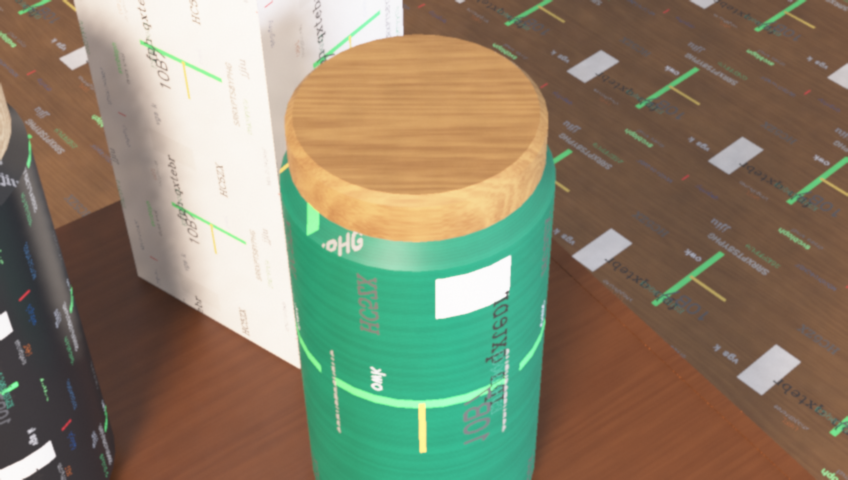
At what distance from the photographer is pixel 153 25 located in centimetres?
39.0

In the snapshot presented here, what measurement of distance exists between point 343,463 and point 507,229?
0.100 meters

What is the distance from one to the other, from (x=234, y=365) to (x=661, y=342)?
14.5 centimetres

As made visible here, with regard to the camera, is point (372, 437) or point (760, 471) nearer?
point (372, 437)

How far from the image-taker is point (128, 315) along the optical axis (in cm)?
48.0

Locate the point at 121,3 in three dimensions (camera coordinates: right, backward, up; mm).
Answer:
(-86, -393, 68)

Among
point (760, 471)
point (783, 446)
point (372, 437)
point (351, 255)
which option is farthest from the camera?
point (783, 446)

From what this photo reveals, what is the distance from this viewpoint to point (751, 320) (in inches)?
43.59

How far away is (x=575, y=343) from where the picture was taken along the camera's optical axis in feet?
1.536

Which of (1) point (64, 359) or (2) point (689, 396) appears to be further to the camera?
(2) point (689, 396)

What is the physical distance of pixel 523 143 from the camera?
322 millimetres

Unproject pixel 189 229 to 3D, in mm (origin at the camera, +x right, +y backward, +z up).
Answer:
(-76, -449, 3)

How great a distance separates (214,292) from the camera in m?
0.465

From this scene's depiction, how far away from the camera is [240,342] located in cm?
47.0

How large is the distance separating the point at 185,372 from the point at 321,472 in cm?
7.7

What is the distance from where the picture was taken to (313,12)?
379 mm

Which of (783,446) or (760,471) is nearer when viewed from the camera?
(760,471)

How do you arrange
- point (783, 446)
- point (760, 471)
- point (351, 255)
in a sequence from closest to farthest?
1. point (351, 255)
2. point (760, 471)
3. point (783, 446)

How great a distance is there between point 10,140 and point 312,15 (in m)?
0.090

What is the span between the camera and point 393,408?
359 millimetres

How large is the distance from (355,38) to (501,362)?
0.110 m

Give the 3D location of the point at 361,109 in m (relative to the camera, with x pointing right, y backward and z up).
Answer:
(-0.015, -0.331, 0.031)

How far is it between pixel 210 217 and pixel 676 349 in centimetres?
71.0
